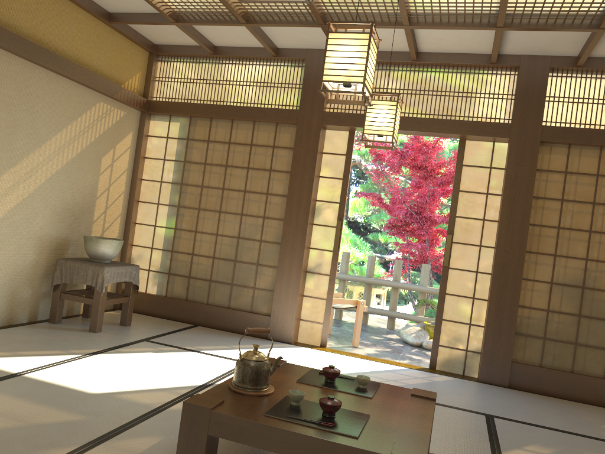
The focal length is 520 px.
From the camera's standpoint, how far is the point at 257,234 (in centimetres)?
551

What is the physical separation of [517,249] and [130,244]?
4037mm

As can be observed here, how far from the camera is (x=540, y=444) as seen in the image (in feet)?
10.8

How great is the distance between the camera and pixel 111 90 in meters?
5.26

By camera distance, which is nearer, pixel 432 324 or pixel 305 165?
pixel 305 165

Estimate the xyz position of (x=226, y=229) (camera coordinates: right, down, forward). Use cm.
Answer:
(-81, 2, 561)

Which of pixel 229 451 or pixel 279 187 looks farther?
pixel 279 187

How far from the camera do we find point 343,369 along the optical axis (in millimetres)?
4515

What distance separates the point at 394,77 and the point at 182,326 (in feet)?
10.8

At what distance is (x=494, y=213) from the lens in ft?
16.3

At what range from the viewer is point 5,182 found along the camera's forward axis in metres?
4.28

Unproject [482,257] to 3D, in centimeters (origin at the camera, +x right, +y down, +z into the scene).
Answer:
(171, 29, 496)

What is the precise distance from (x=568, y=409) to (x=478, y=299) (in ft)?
3.89

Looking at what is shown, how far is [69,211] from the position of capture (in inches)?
197

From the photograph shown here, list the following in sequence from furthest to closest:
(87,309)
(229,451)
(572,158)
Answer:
1. (87,309)
2. (572,158)
3. (229,451)

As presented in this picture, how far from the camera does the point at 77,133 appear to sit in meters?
4.98

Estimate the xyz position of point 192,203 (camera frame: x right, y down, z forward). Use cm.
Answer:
(-120, -26, 574)

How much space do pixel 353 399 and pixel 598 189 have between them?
3.35 meters

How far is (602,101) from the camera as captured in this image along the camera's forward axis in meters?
4.64

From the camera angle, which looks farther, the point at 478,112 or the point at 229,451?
the point at 478,112

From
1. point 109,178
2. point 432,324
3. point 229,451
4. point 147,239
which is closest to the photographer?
point 229,451

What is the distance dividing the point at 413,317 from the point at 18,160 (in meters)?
5.40

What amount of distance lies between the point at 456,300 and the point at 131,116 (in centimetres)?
392
